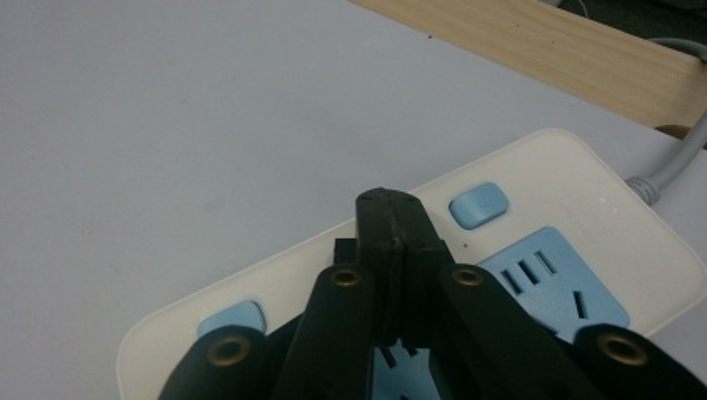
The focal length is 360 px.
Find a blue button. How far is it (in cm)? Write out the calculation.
Pixel: (479, 204)
Edges: (453, 218), (502, 192)
Apparent span = √((502 - 453)² + (218 - 192)²) = 55 px
Actual span ≈ 1.8 cm
Distance = focal length · actual span / apparent span = 360 · 1.8 / 55 = 11.8 cm
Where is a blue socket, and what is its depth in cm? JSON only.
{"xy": [557, 279], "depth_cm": 10.6}
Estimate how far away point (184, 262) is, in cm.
14.1
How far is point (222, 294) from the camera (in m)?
0.10
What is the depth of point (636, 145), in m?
0.16
